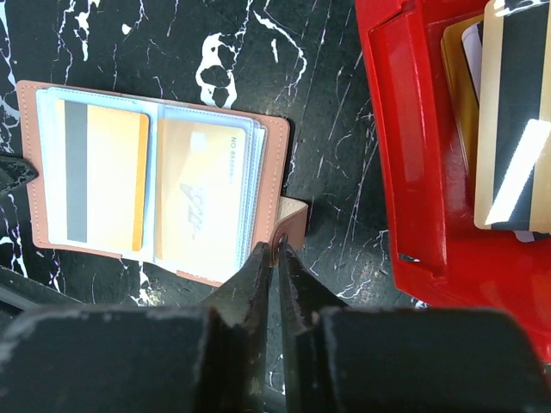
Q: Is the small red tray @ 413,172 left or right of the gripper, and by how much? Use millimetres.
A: It's 52 mm to the right.
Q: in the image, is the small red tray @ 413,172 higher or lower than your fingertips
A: In the image, the small red tray @ 413,172 appears higher than the fingertips.
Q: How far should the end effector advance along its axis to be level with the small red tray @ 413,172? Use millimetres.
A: 10 mm forward.
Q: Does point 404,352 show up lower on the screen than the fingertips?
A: Yes.
